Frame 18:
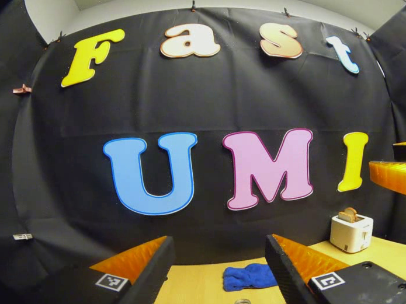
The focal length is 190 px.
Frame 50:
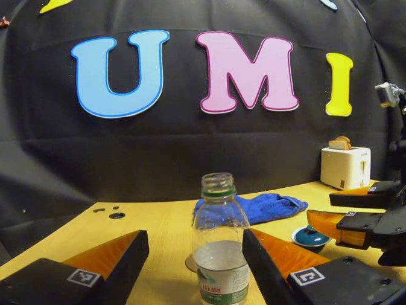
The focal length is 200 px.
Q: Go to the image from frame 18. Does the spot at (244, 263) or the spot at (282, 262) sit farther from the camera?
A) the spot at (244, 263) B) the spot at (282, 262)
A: A)
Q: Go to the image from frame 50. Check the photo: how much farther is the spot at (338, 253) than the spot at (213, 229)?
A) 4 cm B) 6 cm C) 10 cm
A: C)
